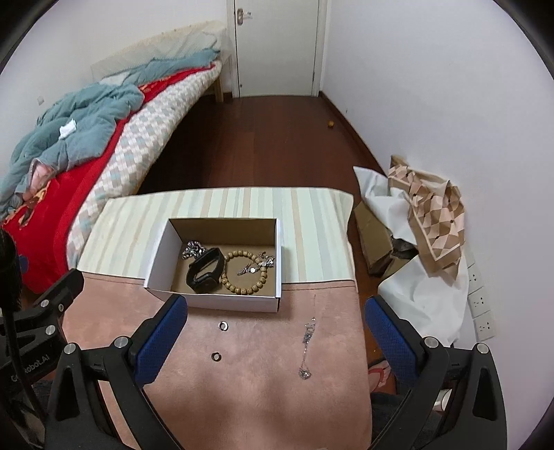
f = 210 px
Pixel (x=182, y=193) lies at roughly 43.8 centimeters from the camera.
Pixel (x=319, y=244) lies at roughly 36.9 centimeters from the camera.
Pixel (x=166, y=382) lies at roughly 22.6 centimeters from the camera.
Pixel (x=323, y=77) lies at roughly 177.4 centimeters from the camera.
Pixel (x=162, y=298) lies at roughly 27.1 centimeters from the camera.
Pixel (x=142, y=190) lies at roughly 107.9 centimeters from the camera.
